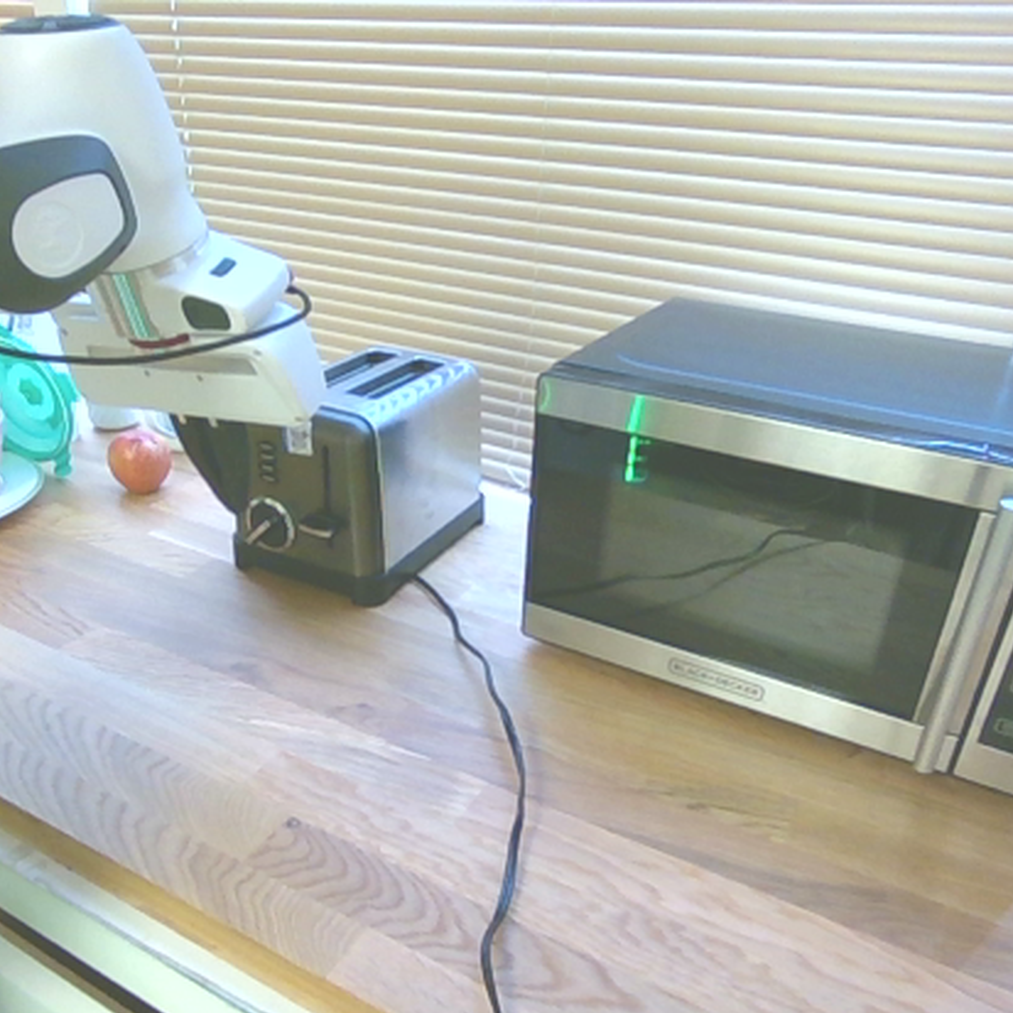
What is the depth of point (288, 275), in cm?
62.8
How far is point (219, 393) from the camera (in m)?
0.669
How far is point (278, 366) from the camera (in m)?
0.625
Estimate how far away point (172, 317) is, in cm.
61.0
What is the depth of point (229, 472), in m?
0.734
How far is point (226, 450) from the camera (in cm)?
71.7
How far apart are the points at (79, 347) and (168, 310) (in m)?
0.117
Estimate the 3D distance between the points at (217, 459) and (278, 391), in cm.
10.7
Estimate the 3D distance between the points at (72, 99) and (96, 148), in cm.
2.8
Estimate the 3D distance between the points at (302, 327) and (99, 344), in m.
0.155
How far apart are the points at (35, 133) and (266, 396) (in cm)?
20.6
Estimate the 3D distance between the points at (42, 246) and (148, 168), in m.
0.091
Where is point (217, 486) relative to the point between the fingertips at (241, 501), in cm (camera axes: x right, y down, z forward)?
-1.5, -1.0, -2.0
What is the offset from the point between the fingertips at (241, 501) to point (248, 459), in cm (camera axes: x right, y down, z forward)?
1.1, -2.9, -2.7
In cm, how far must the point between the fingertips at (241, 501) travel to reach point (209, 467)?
4.4
